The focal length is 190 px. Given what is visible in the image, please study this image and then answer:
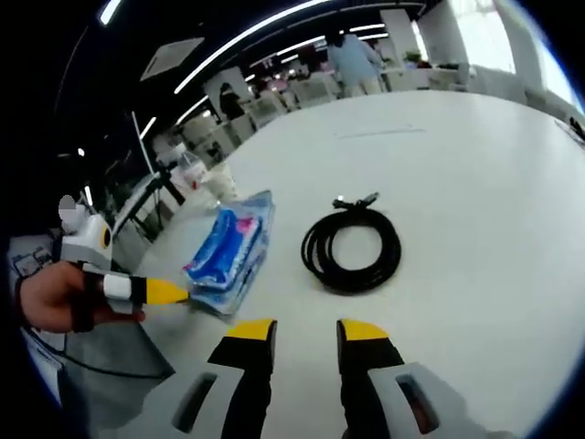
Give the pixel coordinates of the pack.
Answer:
(231, 250)

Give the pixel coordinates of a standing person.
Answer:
[355,59]

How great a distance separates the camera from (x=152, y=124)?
3187 millimetres

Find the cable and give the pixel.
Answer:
[351, 250]

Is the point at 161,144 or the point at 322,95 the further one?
the point at 161,144

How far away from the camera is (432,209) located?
199 millimetres

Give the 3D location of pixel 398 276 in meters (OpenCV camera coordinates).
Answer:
(0.094, 0.046, 0.166)

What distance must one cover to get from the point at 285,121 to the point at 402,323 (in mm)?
969

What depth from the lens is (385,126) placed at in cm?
41.2

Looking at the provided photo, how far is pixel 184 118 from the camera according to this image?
11.479 feet

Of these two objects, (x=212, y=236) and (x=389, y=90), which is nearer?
(x=212, y=236)

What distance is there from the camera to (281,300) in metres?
0.199

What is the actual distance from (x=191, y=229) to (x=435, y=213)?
1.576 feet

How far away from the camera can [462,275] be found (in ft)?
0.439

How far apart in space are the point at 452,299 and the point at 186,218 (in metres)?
0.591

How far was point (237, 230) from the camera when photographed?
0.293 m

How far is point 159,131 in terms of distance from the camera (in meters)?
3.361

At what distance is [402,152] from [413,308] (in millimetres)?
286

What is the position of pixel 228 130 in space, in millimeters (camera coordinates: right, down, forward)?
(-1399, -1895, 3197)
